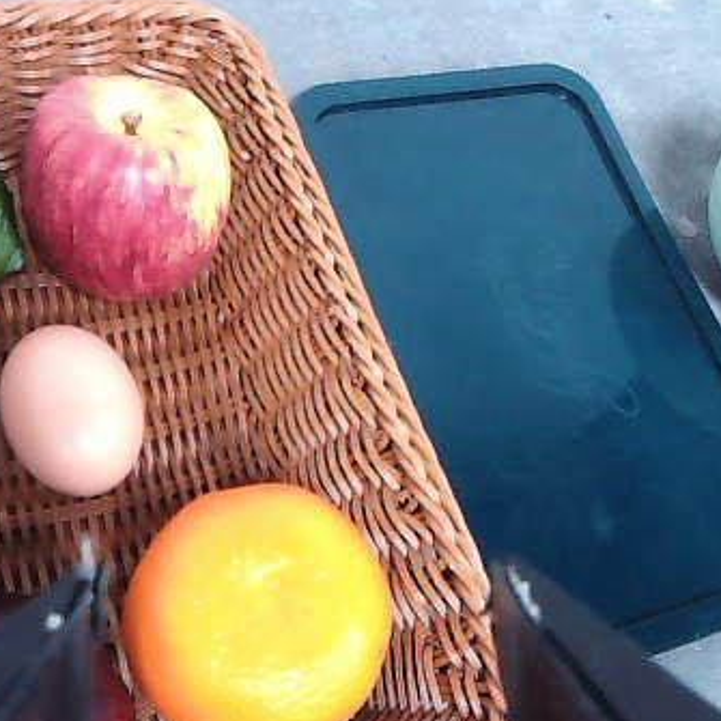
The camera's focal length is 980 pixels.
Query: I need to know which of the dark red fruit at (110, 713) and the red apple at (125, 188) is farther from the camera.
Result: the red apple
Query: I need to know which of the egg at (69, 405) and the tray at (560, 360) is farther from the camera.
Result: the tray
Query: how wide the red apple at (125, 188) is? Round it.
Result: approx. 7 centimeters
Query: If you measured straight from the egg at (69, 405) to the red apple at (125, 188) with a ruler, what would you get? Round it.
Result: approx. 7 centimeters
